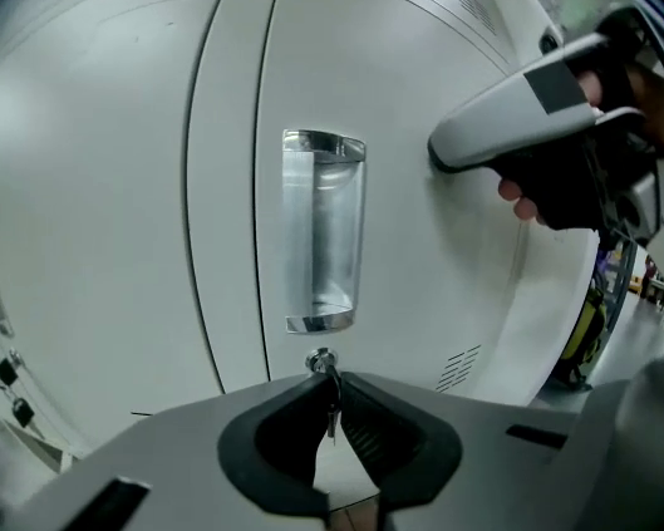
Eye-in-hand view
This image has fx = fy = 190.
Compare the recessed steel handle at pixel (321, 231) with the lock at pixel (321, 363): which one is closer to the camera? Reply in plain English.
The recessed steel handle, I think.

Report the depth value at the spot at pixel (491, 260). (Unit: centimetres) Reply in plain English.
Around 15.9 cm.

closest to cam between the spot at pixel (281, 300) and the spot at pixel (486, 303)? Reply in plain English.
The spot at pixel (281, 300) sits closer.

